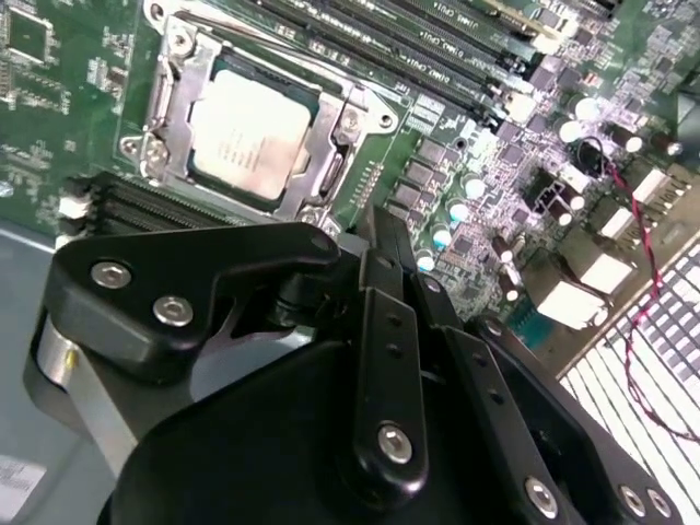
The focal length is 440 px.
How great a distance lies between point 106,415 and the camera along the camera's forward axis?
0.223 ft

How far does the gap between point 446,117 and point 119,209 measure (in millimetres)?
151

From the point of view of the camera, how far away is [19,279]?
189 mm

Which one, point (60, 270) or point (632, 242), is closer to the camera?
point (60, 270)

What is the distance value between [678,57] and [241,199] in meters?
0.180

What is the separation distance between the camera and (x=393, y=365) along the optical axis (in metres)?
0.080

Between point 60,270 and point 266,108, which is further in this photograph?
point 266,108

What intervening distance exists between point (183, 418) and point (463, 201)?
0.154 meters

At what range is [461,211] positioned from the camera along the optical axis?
18.6cm

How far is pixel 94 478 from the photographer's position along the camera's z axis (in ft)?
0.464

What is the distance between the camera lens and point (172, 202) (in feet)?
0.648

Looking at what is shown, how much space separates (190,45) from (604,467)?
18.0cm

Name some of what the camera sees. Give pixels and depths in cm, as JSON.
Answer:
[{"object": "cpu", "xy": [251, 133], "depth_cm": 17.4}, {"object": "motherboard", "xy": [66, 66], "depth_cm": 17.2}, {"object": "socket", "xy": [165, 104], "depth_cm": 17.2}]

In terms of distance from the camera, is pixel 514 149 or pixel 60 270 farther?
pixel 514 149

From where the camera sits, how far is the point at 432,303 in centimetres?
11.8

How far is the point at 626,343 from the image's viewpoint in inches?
7.06

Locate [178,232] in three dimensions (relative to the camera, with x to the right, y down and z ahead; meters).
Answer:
(-0.036, -0.006, 0.092)

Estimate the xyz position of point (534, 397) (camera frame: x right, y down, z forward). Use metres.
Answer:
(0.045, 0.034, 0.104)
